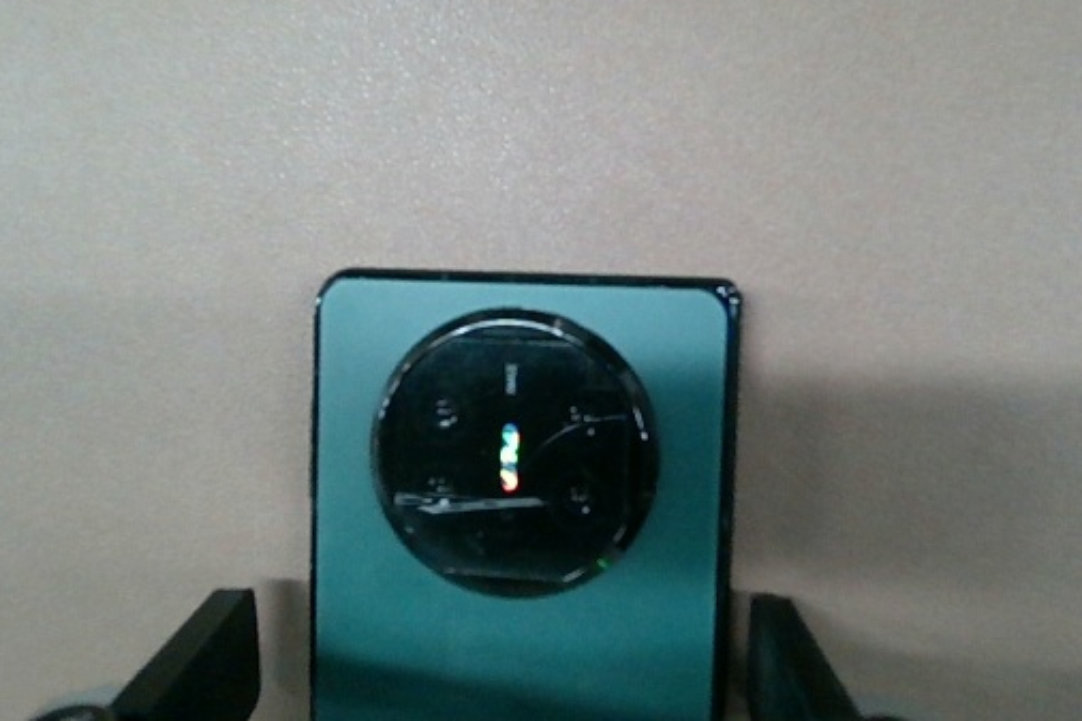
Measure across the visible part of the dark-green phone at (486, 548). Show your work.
Real size ≈ 7.1 cm
Edges: (314, 545), (728, 554)
Apparent size = √((728 − 314)² + (554 − 545)²) = 414 px
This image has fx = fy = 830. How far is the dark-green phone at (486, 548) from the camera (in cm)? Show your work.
Depth = focal length × real size / apparent size = 830 × 7.1 / 414 = 14.2 cm
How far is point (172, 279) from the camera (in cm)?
15.5
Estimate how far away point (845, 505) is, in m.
0.142
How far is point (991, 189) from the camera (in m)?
0.138
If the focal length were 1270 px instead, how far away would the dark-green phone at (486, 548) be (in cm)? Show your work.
Depth = focal length × real size / apparent size = 1270 × 7.1 / 414 = 21.8 cm
